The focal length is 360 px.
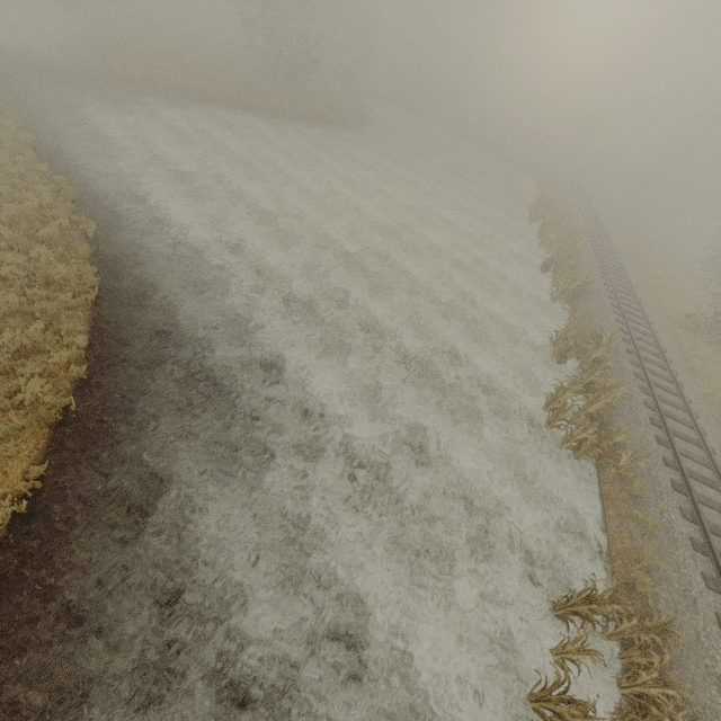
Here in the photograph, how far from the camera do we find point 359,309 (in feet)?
49.3

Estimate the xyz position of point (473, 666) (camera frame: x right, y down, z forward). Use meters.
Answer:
(2.30, 6.22, 7.34)

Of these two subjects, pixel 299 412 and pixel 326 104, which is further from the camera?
pixel 326 104

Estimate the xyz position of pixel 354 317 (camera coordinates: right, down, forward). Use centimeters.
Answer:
(-25, -175, 1451)

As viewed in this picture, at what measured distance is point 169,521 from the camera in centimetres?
748

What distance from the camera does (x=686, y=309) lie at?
25.5m

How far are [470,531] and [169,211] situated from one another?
1714 centimetres

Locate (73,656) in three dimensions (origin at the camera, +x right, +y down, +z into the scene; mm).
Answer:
(-4576, 4720, 5754)

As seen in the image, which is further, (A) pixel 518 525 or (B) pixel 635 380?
(B) pixel 635 380

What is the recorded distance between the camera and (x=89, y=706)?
17.9 ft

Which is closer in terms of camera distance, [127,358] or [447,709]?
[447,709]

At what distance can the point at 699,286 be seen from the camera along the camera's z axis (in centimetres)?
2964

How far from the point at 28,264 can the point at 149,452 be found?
309 inches

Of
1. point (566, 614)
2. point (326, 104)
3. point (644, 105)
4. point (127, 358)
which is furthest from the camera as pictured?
point (644, 105)

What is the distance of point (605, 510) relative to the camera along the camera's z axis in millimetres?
10891

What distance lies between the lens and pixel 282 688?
6.25 m

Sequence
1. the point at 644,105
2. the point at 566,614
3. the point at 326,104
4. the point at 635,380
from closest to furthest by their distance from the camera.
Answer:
the point at 566,614 → the point at 635,380 → the point at 326,104 → the point at 644,105

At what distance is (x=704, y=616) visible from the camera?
8594 mm

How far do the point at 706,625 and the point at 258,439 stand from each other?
38.0 feet

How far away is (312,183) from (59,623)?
24.0 meters

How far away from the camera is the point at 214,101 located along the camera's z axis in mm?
29453

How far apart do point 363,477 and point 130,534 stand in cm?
524
